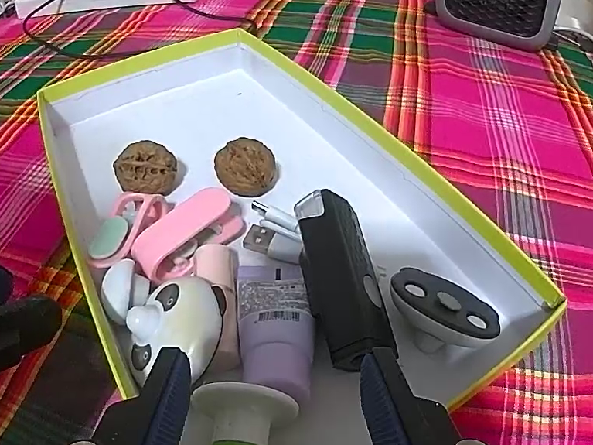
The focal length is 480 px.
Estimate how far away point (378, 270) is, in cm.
20.4
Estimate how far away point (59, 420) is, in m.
0.16
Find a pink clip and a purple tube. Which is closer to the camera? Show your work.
Pink clip: at (207, 213), depth ≈ 19.8 cm
Purple tube: at (276, 322), depth ≈ 16.4 cm
Depths: 16.4 < 19.8
Closer: purple tube
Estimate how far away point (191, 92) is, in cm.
32.0
